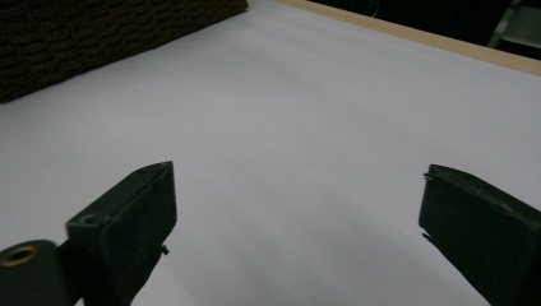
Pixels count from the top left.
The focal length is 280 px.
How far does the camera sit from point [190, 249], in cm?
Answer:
roughly 18.7cm
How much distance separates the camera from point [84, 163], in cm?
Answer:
roughly 24.6cm
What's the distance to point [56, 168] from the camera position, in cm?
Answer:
roughly 24.4cm
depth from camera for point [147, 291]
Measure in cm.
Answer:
roughly 17.0cm
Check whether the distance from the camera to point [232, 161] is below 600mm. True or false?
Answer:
true
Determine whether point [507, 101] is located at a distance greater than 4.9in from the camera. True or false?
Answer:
true
